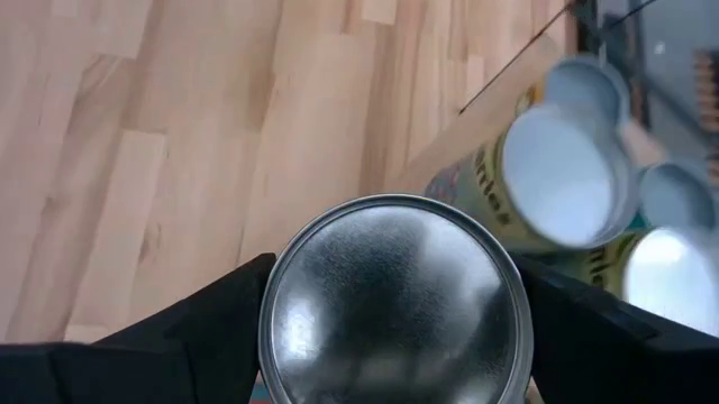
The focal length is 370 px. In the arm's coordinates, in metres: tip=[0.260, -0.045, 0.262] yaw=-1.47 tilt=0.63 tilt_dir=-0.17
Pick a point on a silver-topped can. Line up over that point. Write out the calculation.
Silver-topped can: at (396, 302)
Where the gripper would land: (393, 267)
Gap right in the picture ≈ 0.000 m
Gap up in the picture ≈ -0.010 m
Picture right, in the arm's axes = (cos(yaw), sin(yaw)) = (cos(-1.47), sin(-1.47)) = (0.101, -0.995)
Picture up, in the arm's axes = (-sin(yaw), cos(yaw)) = (0.995, 0.101)
Move = gap right × picture right + gap up × picture up = 0.000 × (0.101, -0.995) + (-0.010) × (0.995, 0.101) = (-0.010, -0.001) m
Target = tip + move = (0.260, -0.045) + (-0.010, -0.001) = (0.250, -0.046) m
Distance to move = √((-0.010)² + (-0.001)²) = 0.010 m
Lined up before the move (within 0.02 m)? 0.010 < 0.02, so yes
